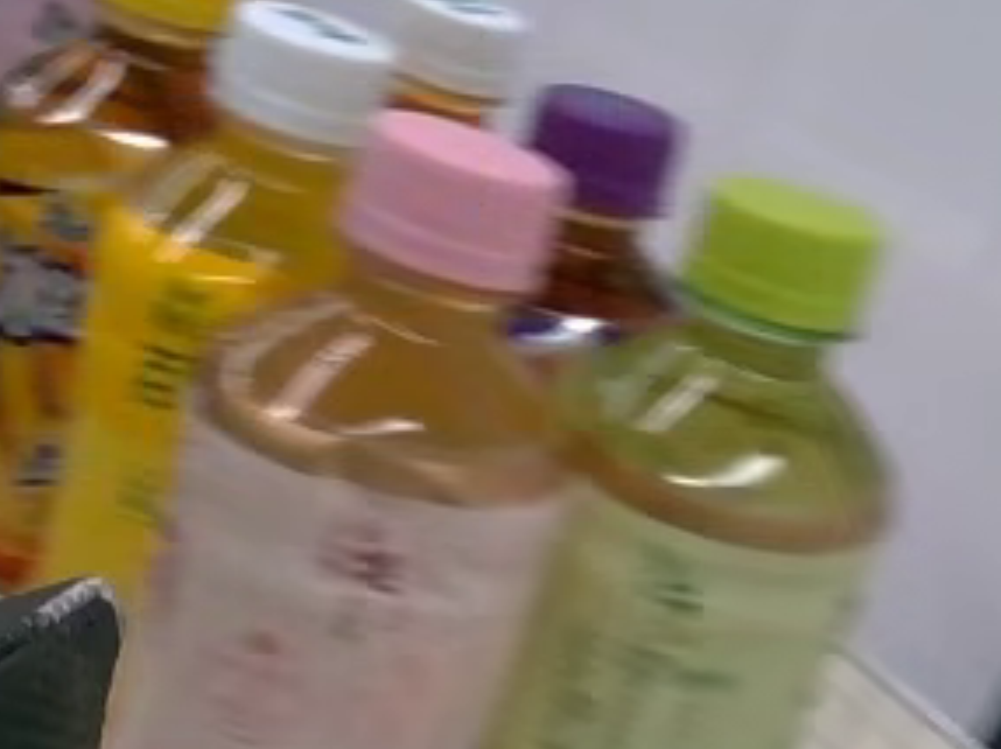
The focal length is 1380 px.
Operator: Sweeping your eyes across from the right edge, would the white cap at (295, 68) be seen before or after the midpoint?
Robot: after
Operator: If the picture were flipped upside down, would the pink cap at (453, 204) be below the pink-capped bottle at (365, 502)?
Robot: yes
Operator: Which is nearer the left edge of the frame, the pink cap at (453, 204) or the white cap at (295, 68)?
Robot: the white cap
Operator: Working up from the photo's lower edge, would the white cap at (295, 68) be met later than the pink-capped bottle at (365, 502)?
Robot: yes
Operator: If a gripper can open just wide enough to grasp the pink-capped bottle at (365, 502), can it open wide enough to grasp the pink cap at (453, 204)?
Robot: yes
Operator: Shooting from very close at one fixed distance, which of the pink cap at (453, 204) or the pink-capped bottle at (365, 502) would need more photos stitched together to cover all of it?
Robot: the pink-capped bottle
